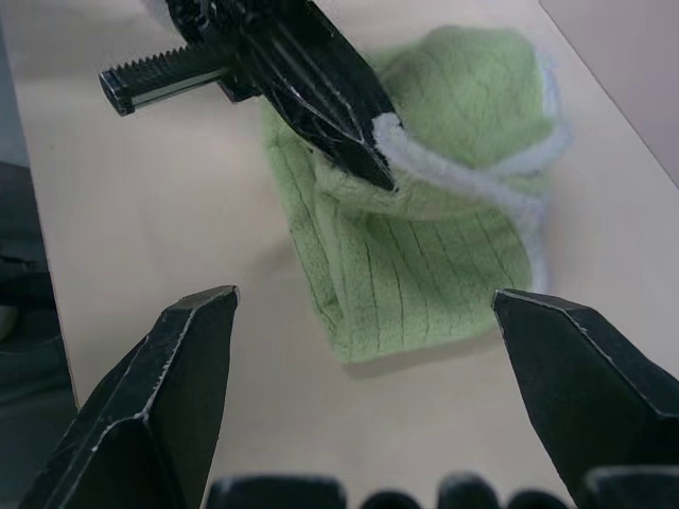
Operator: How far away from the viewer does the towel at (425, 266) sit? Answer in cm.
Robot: Somewhere near 21.0 centimetres.
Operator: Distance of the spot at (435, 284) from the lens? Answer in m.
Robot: Its depth is about 0.206 metres.
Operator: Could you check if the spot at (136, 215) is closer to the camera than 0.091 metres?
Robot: No.
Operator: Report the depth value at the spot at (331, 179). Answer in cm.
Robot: It's roughly 16.2 centimetres from the lens.
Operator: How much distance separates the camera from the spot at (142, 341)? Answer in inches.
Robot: Roughly 2.8 inches.
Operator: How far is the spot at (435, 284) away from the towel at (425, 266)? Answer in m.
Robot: It's about 0.010 metres.
